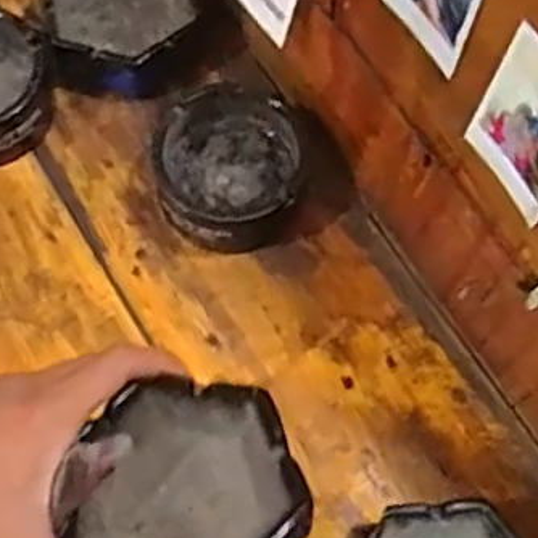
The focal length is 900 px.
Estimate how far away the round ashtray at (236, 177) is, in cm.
60.0
